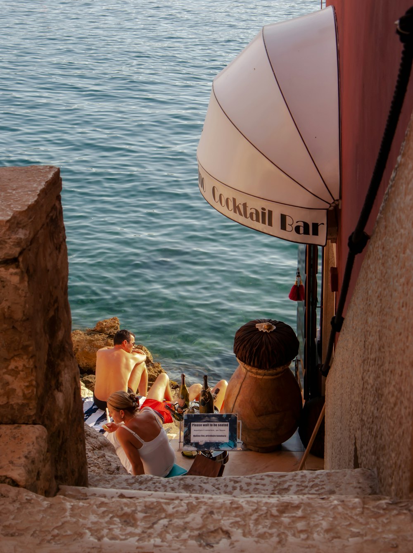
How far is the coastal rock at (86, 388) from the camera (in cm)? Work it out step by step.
Opposite edges: (86, 375), (87, 398)
Real span ~ 26.8 cm
Span in the image = sqrt((87 - 86)**2 + (398 - 375)**2) = 23 px
Focal length ~ 640 px
Depth = focal length * real span / span in the image = 640 * 26.8 / 23 = 745.7 cm
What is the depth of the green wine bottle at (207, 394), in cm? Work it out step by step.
Opposite edges: (205, 374), (206, 413)
Real span ~ 33.2 cm
Span in the image = sqrt((206 - 205)**2 + (413 - 374)**2) = 39 px
Depth = focal length * real span / span in the image = 640 * 33.2 / 39 = 544.8 cm
